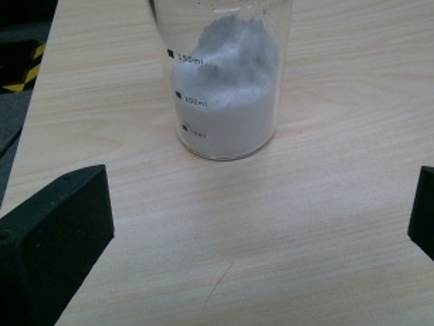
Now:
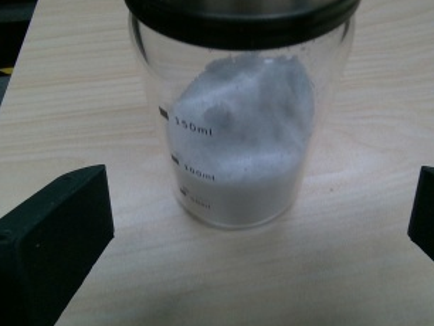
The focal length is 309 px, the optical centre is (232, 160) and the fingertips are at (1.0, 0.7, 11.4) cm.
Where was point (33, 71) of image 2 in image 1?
[58, 60]
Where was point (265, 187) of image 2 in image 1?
[244, 113]
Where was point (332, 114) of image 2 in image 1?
[302, 80]
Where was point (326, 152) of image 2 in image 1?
[297, 106]
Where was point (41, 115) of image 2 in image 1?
[66, 93]
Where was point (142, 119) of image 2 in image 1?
[151, 90]
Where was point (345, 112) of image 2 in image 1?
[312, 78]
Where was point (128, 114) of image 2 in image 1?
[139, 86]
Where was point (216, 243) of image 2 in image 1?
[211, 170]
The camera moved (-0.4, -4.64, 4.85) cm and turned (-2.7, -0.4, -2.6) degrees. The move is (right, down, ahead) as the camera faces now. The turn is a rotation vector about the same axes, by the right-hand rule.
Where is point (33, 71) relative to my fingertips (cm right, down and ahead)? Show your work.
Match in image 1: (58, 60)
Lens distortion: small
Without the rotation = (58, 60) rotated by (2.7, 0.4, 2.6) degrees = (63, 36)
Disparity in y = 36 - 71 = -35 px
Pixels from centre = 36 - 160 = -124 px
Depth = (focal length × move down - pixels from centre × move ahead) / disparity = (309 × (-4.64) - (-124) × 4.85) / (-35) = (-1433.76 - (-601.4)) / (-35) = -832.36 / (-35) = 23.8 cm
Right of the camera ≈ -15.6 cm
Down from the camera ≈ -6.9 cm
Offset = (right, down, depth) - fingertips = (-15.6, -6.9, 23.8) - (1.0, 0.7, 11.4) = (-16.6, -7.6, 12.4) cm
If I closed now, would that point be between the fingertips? no
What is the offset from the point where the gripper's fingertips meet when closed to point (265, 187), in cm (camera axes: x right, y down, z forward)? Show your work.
Match in image 1: (244, 113)
Lens distortion: small
Without the rotation = (244, 113) rotated by (2.7, 0.4, 2.6) degrees = (249, 99)
Disparity in y = 99 - 187 = -88 px
Pixels from centre = 99 - 160 = -61 px
Depth = (focal length × move down - pixels from centre × move ahead) / disparity = (309 × (-4.64) - (-61) × 4.85) / (-88) = (-1433.76 - (-295.85)) / (-88) = -1137.91 / (-88) = 12.9 cm
Right of the camera = (x - centre x) × depth / focal length = (265 - 232) × 12.9 / 309 = 1.4 cm
Down from the camera = (y - centre y) × depth / focal length = (187 - 160) × 12.9 / 309 = 1.1 cm
Offset = (right, down, depth) - fingertips = (1.4, 1.1, 12.9) - (1.0, 0.7, 11.4) = (0.4, 0.4, 1.5) cm
If I closed now, would that point be between the fingertips? maybe
